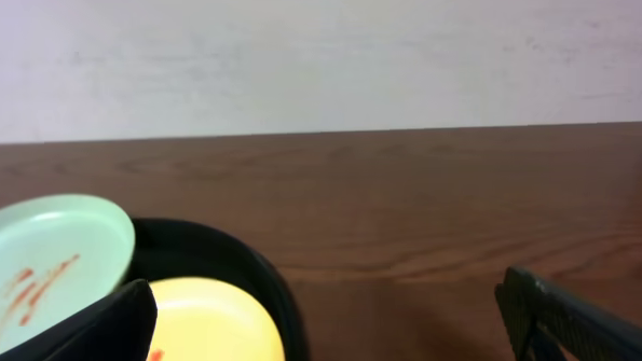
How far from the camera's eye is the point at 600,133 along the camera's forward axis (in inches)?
22.69

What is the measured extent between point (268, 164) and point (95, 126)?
348 millimetres

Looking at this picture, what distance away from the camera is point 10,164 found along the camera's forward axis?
0.561m

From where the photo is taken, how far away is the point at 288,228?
391 mm

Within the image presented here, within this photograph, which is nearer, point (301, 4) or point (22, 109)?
point (301, 4)

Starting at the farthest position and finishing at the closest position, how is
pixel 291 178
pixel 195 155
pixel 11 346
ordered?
pixel 195 155 → pixel 291 178 → pixel 11 346

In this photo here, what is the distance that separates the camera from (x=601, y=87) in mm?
582

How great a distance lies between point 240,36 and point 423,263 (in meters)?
0.429

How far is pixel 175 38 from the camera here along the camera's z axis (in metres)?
0.541

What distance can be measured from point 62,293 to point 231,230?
0.161 metres

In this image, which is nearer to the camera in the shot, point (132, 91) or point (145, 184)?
point (145, 184)

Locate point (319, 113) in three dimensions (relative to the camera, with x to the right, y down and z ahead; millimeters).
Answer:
(-2, -115, 603)

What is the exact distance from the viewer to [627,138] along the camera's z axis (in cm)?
55.2

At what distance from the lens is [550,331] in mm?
76

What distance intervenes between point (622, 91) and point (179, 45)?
0.733m

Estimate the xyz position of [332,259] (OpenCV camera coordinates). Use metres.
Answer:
(0.012, 0.078, 0.348)

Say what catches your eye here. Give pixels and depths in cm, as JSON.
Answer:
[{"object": "back plate", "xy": [45, 263], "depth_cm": 32.4}, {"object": "yellow plate", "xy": [218, 321], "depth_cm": 27.7}]

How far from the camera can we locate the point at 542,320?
7.9cm
